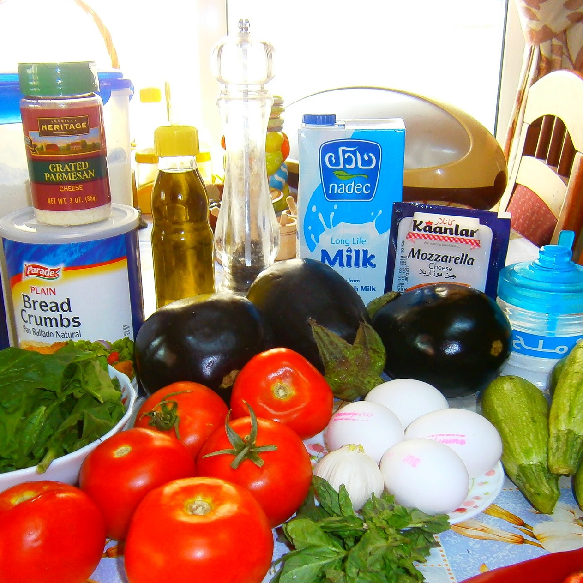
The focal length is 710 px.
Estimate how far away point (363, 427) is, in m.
0.422
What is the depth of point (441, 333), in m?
0.533
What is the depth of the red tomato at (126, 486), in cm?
42.7
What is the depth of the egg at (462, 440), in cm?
42.8
